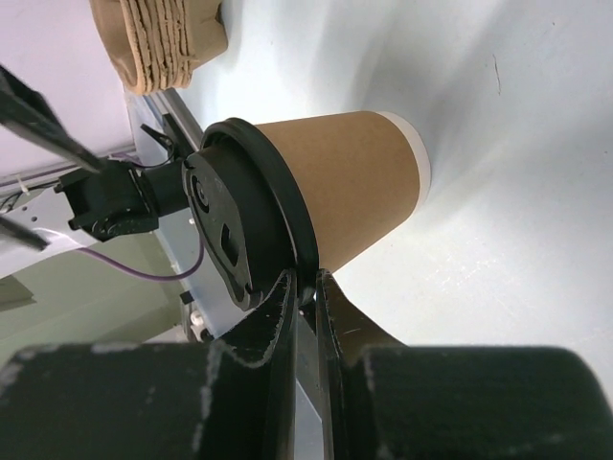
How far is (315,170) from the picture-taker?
5.68 inches

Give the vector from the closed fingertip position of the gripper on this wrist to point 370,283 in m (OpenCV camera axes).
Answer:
(0.044, 0.020, 0.123)

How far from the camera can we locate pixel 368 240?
17.1cm

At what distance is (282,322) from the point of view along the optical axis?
89 mm

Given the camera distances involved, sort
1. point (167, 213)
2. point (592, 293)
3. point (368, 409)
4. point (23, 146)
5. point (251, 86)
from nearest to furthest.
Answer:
1. point (368, 409)
2. point (592, 293)
3. point (251, 86)
4. point (167, 213)
5. point (23, 146)

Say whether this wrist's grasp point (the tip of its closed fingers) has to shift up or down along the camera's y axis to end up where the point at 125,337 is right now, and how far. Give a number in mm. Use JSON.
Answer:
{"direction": "down", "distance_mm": 531}

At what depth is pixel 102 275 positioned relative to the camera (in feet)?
5.232

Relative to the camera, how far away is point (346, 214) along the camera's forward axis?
0.152m

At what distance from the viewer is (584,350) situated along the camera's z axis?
15.9 centimetres

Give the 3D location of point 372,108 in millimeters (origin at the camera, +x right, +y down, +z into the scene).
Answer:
(34, -69, 208)

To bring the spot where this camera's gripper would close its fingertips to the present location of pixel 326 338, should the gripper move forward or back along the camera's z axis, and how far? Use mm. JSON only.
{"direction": "back", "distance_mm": 70}

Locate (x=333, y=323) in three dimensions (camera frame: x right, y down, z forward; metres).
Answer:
(0.005, 0.022, 0.089)

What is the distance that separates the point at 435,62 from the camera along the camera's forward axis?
6.58 inches

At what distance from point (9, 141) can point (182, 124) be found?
0.397m

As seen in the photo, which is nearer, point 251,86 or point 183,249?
point 251,86

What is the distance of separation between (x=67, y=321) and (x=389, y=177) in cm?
187.1

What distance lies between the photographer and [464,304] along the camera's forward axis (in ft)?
0.673

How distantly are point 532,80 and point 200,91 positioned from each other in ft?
1.099

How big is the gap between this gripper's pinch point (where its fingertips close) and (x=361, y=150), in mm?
58

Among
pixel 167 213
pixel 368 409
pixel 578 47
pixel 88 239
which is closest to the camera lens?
pixel 368 409

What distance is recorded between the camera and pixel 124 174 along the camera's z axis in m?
0.427

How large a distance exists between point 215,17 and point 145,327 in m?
1.988

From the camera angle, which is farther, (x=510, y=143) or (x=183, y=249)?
(x=183, y=249)

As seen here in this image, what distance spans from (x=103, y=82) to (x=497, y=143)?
69.3cm

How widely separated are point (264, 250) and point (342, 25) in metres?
0.140

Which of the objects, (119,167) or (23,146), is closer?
(119,167)

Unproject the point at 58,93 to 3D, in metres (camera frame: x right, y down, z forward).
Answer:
(-0.422, -0.233, 0.619)
